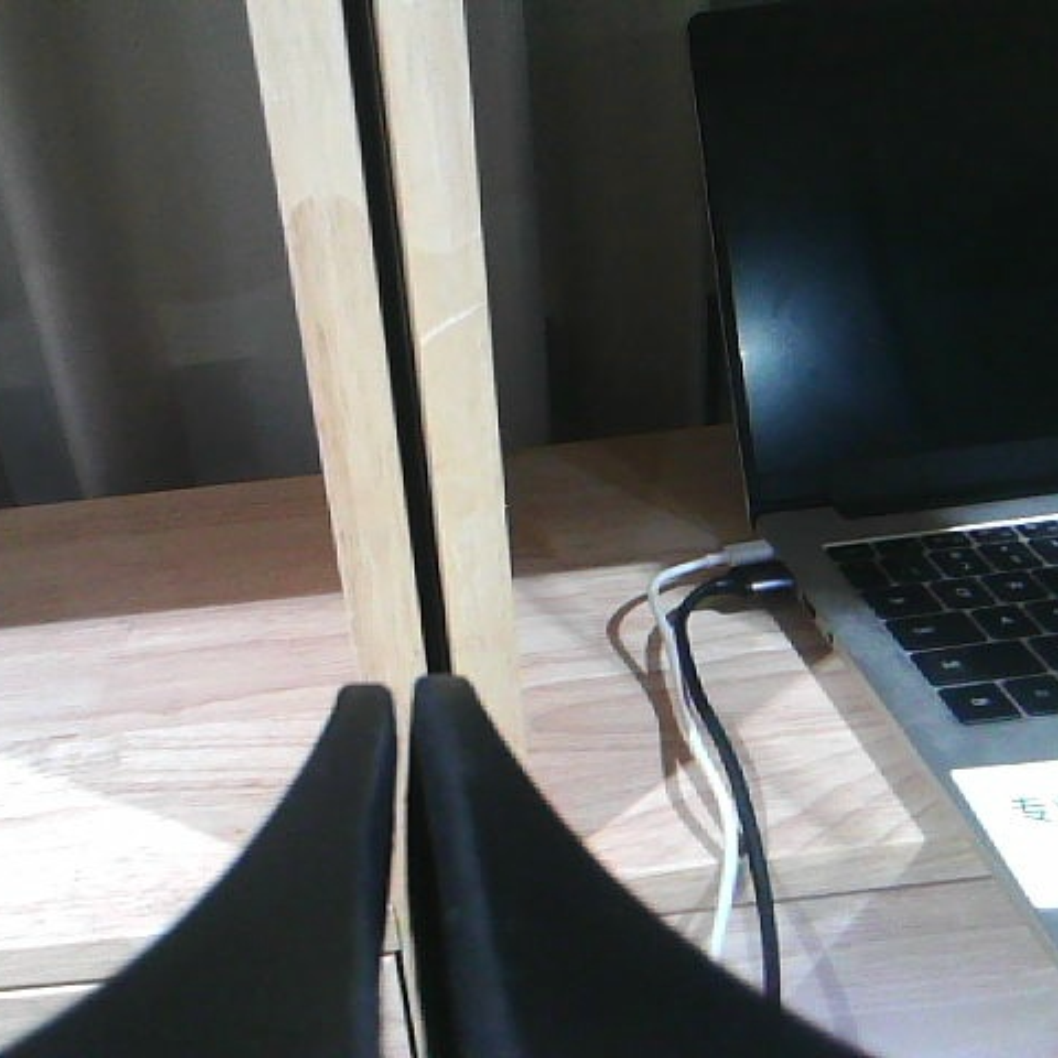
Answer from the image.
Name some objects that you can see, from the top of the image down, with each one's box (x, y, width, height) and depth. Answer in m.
white USB cable: [648, 540, 126, 419], 0.435 m
black USB cable: [668, 560, 126, 443], 0.423 m

